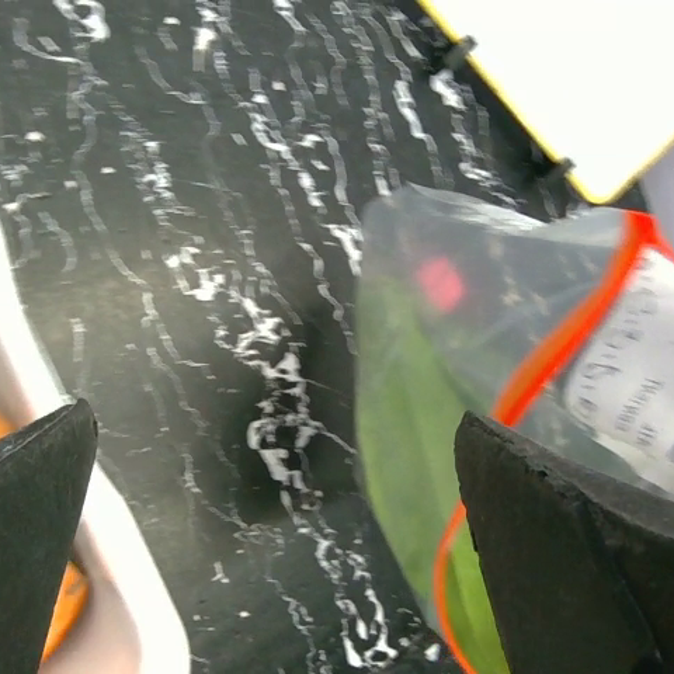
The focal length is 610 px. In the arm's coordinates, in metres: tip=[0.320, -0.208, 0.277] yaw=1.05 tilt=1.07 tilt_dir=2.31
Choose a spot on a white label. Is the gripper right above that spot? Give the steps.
White label: pixel (648, 368)
Where the gripper would land: (77, 414)
Gap right in the image ≈ 0.128 m
Gap up in the image ≈ 0.016 m
Image right, in the arm's axes = (cos(yaw), sin(yaw)) = (cos(1.05), sin(1.05)) = (0.498, 0.867)
Image up, in the arm's axes = (-sin(yaw), cos(yaw)) = (-0.867, 0.498)
Move = gap right · image right + gap up · image up = 0.128 · (0.498, 0.867) + 0.016 · (-0.867, 0.498) = (0.050, 0.119) m
New position = tip + move = (0.320, -0.208) + (0.050, 0.119) = (0.370, -0.089) m
Distance to move = √(0.050² + 0.119²) = 0.129 m
Lined up (within 0.02 m)? 0.129 ≥ 0.02, so no
